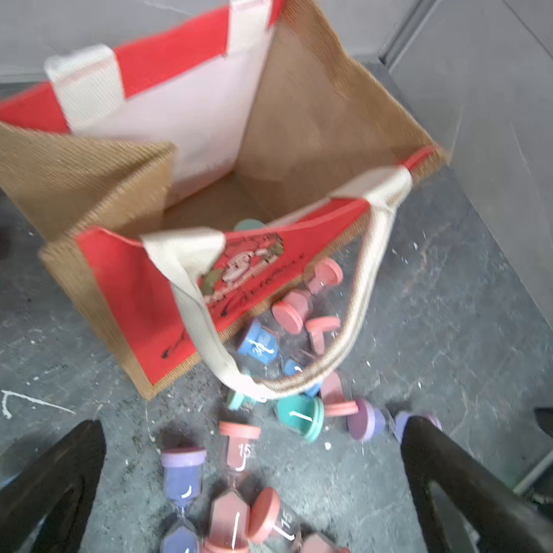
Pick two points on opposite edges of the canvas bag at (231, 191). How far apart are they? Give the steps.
True span ≈ 23.0 cm
Edge pixels: (131, 43), (343, 357)
Span in pixels = √((343 - 131)² + (357 - 43)²) = 379 px
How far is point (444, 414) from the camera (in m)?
0.41
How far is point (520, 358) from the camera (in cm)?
48.7
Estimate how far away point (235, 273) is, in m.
0.20
